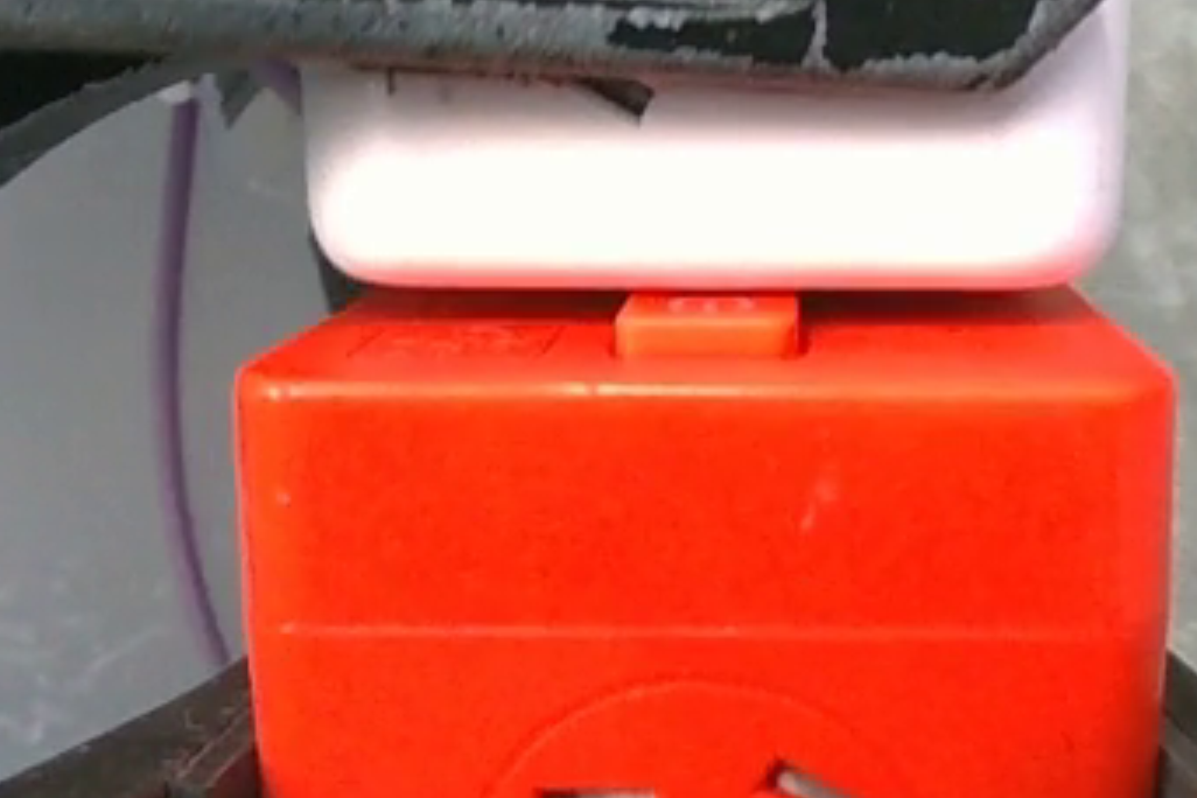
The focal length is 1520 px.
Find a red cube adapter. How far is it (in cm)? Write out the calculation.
Position in the image: (708, 561)
Endpoints: (265, 752), (1154, 748)
Size in pixels = sqrt((1154 - 265)^2 + (752 - 748)^2) = 889 px
Actual size ≈ 5.6 cm
Distance from the camera = focal length * actual size / size in pixels = 1520 * 5.6 / 889 = 9.6 cm
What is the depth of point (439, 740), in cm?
9.5
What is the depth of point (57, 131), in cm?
17.0
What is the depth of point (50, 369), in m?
0.436
